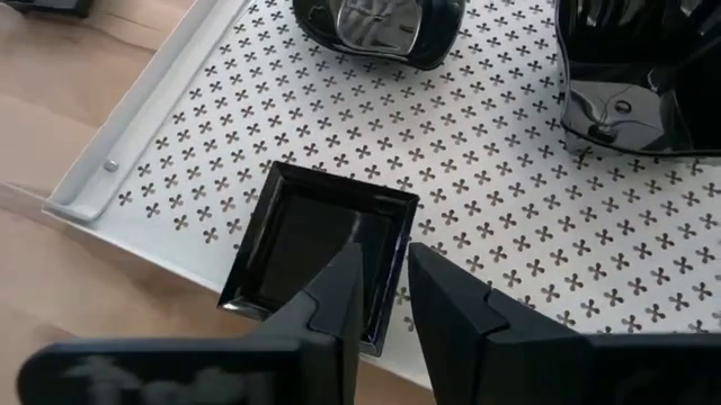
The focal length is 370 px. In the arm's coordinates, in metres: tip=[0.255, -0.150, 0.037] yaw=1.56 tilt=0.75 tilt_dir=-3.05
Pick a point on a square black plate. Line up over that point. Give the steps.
Square black plate: pixel (304, 253)
Going straight down, the gripper lands at: (394, 278)
Offset right in the picture ≈ -0.036 m
Offset up in the picture ≈ 0.012 m
Picture right, in the arm's axes = (cos(yaw), sin(yaw)) = (cos(1.56), sin(1.56)) = (0.011, 1.000)
Picture up, in the arm's axes = (-sin(yaw), cos(yaw)) = (-1.000, 0.011)
Move = offset right × picture right + offset up × picture up = -0.036 × (0.011, 1.000) + 0.012 × (-1.000, 0.011) = (-0.012, -0.036) m
Goal = tip + move = (0.255, -0.150) + (-0.012, -0.036) = (0.243, -0.186) m
Distance to move = √((-0.012)² + (-0.036)²) = 0.038 m
Lined up to begin with (within 0.02 m)? 0.038 ≥ 0.02, so no
